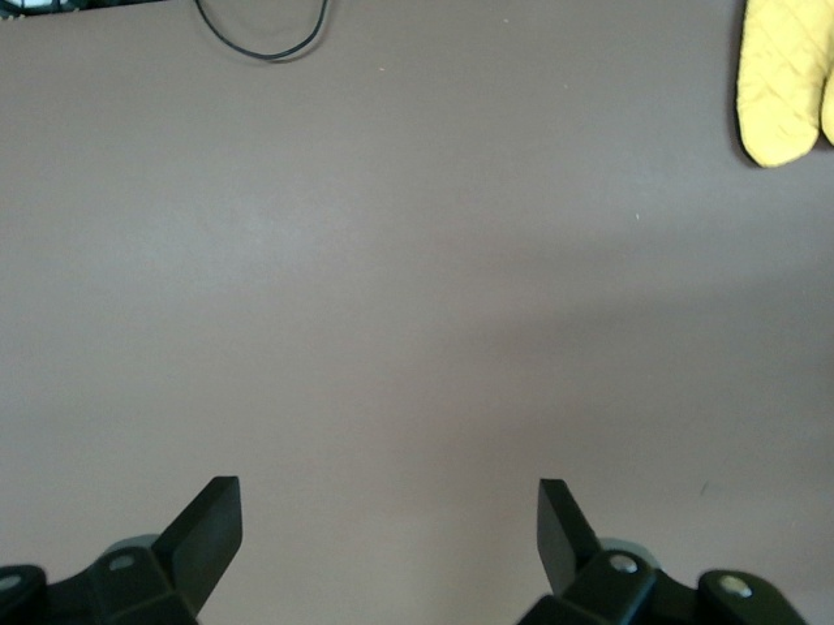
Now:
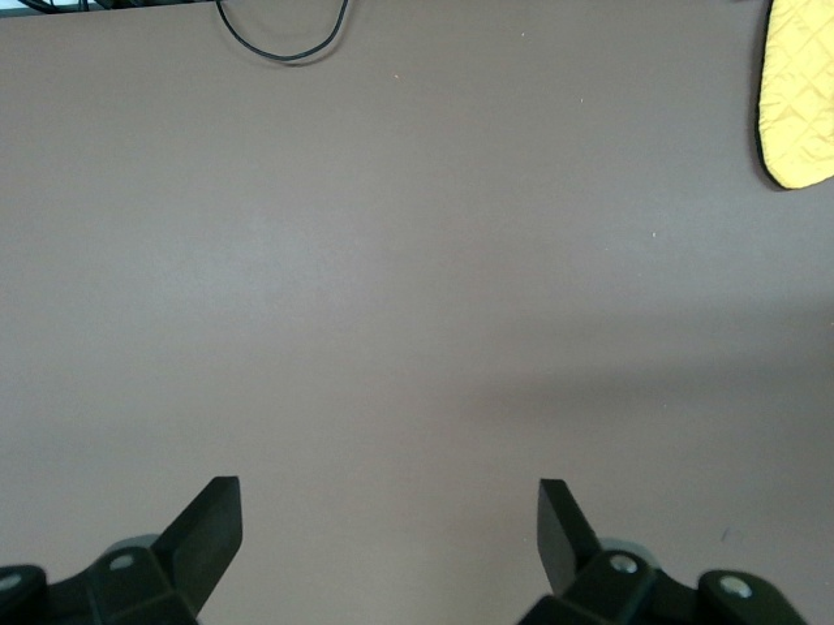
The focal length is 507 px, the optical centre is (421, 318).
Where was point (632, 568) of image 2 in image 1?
on the gripper
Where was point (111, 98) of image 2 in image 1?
[96, 103]
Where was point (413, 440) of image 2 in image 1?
[416, 421]
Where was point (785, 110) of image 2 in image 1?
[762, 89]
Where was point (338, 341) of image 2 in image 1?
[339, 333]
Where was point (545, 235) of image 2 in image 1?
[533, 221]
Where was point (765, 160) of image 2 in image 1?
[743, 140]
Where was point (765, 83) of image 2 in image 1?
[743, 63]
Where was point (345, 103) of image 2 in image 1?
[332, 99]
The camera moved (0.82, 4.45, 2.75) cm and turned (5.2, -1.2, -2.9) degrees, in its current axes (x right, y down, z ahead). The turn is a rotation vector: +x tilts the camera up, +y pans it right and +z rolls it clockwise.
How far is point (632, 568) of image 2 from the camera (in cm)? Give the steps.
Same point in image 1: it moves with the camera, so can't triangulate
Estimated depth ≈ 10.1 cm
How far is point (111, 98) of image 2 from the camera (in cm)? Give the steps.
Same point in image 1: (96, 103)
Lens distortion: small
With the camera's turn undone = (96, 103) rotated by (-5.2, 1.2, 2.9) degrees = (131, 143)
Shift in y = 143 − 98 = 45 px
Pixels from centre = 143 − 318 = -175 px
Depth = (focal length × move down − pixels from centre × move ahead) ÷ shift = (507 × 4.45 − (-175) × 2.75) ÷ 45 = (2256.15 − (-481.25)) ÷ 45 = 2737.4 ÷ 45 = 60.8 cm
